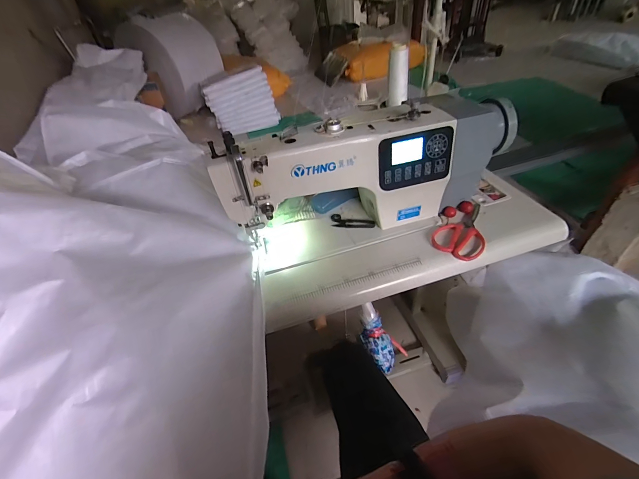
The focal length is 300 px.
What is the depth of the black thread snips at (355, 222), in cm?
71.4
